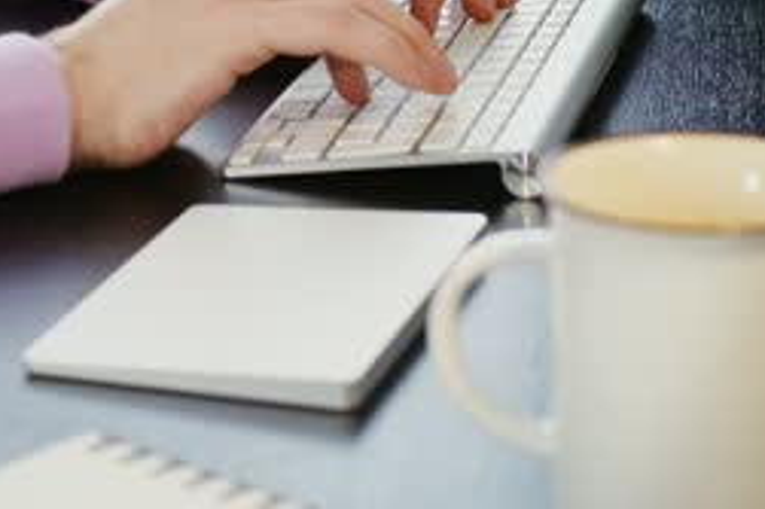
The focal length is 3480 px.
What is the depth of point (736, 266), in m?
1.073
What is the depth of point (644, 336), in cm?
108.6
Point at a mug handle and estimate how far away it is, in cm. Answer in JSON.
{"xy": [452, 339], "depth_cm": 113.0}
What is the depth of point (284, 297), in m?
1.317
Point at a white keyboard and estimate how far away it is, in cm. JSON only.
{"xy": [486, 102], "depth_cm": 151.3}
